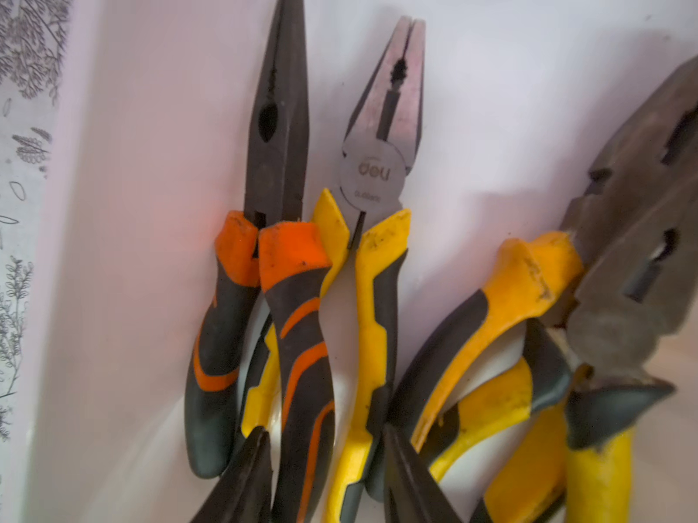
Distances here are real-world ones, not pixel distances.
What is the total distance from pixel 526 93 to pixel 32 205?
197 mm

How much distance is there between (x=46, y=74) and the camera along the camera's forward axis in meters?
0.115

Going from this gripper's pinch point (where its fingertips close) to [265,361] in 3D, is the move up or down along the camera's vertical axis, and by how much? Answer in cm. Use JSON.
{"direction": "up", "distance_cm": 2.1}

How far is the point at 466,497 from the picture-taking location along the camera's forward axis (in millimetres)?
118

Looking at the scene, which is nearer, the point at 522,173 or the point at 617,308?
the point at 617,308

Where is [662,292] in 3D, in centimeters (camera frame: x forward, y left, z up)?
(7.8, -7.9, -0.7)

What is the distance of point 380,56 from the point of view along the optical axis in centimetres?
10.2

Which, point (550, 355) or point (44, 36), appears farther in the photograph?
point (44, 36)

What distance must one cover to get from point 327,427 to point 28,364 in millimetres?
152

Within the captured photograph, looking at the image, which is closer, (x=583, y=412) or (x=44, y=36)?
(x=583, y=412)

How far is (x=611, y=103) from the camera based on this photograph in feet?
0.328

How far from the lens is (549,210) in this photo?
0.104m

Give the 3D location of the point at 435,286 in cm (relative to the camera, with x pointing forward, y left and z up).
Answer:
(10.9, -3.1, -0.9)

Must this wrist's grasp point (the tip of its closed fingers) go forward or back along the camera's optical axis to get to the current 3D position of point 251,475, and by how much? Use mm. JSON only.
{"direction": "back", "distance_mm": 23}

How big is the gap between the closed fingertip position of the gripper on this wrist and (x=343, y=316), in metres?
0.038

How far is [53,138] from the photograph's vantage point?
0.117m

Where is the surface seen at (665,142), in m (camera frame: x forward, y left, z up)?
(0.081, -0.082, 0.029)

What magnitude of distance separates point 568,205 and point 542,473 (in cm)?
8.3

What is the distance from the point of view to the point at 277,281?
0.083m

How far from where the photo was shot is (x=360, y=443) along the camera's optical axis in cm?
10.0

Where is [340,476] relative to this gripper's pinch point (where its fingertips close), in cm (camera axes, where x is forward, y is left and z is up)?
(0.9, -0.2, -1.8)

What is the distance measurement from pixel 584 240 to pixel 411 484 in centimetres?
8.0

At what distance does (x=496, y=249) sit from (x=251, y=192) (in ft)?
0.281

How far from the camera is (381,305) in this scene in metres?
0.096

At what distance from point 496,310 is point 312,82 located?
9.4cm
